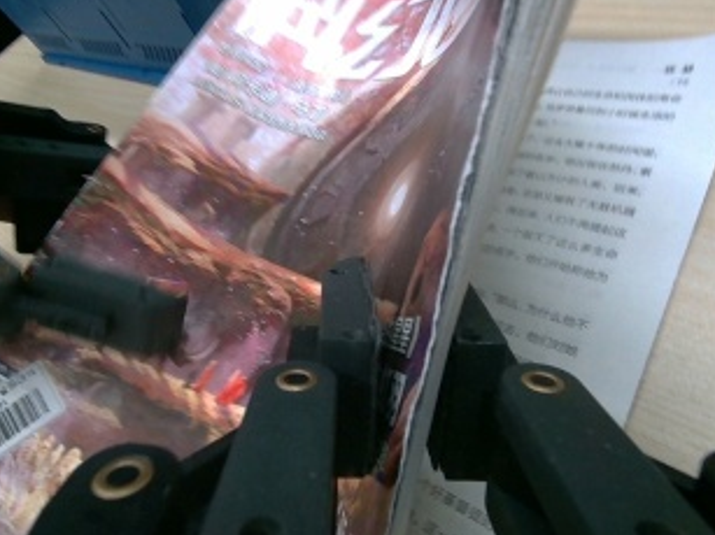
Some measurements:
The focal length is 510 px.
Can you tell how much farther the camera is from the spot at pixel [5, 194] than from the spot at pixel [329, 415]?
about 0.118 meters

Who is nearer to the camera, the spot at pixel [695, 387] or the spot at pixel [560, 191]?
the spot at pixel [695, 387]

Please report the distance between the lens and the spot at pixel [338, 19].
about 0.177 meters

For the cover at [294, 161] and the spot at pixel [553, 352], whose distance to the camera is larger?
the cover at [294, 161]

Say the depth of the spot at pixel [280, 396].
about 0.067 meters

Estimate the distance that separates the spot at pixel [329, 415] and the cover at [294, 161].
about 0.122 meters

